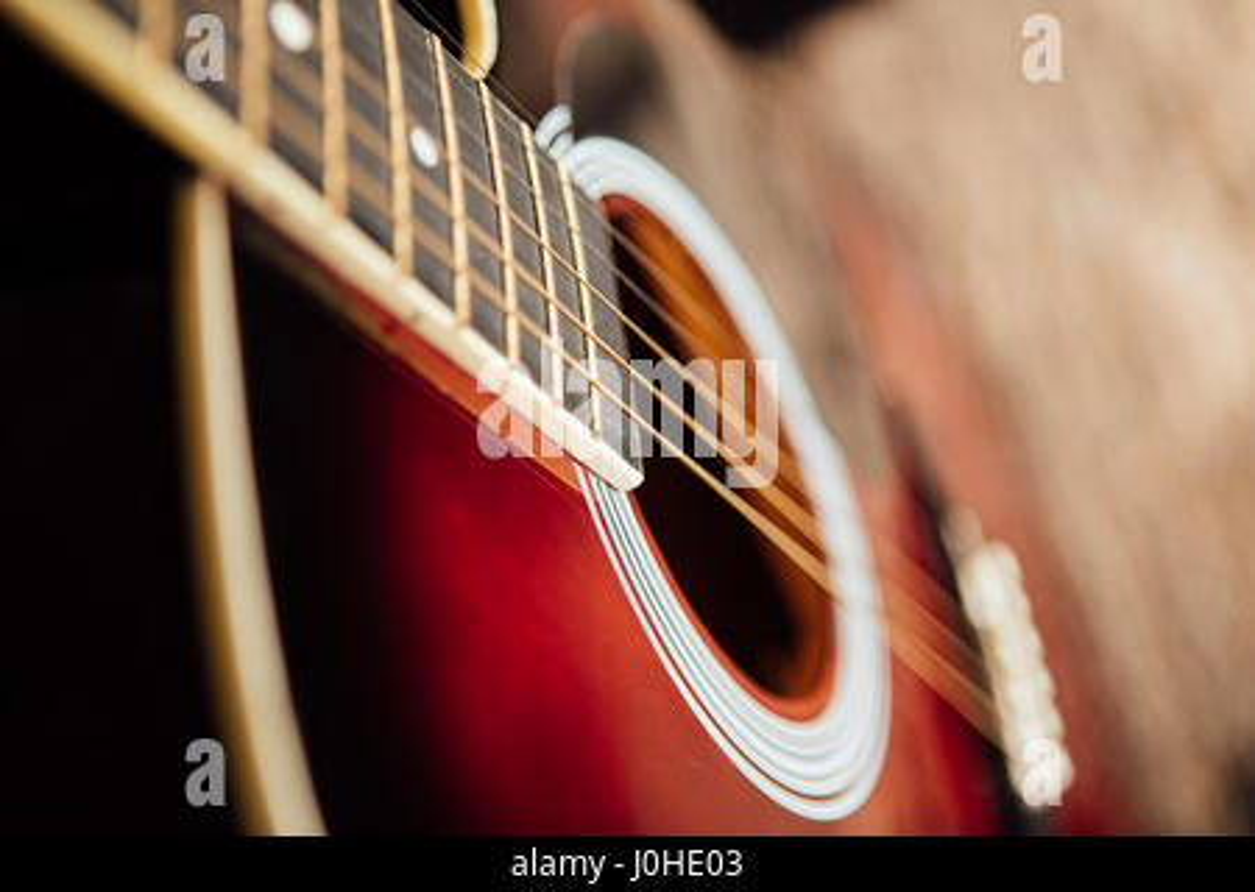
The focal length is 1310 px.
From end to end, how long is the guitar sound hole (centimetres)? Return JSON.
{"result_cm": 9.5}

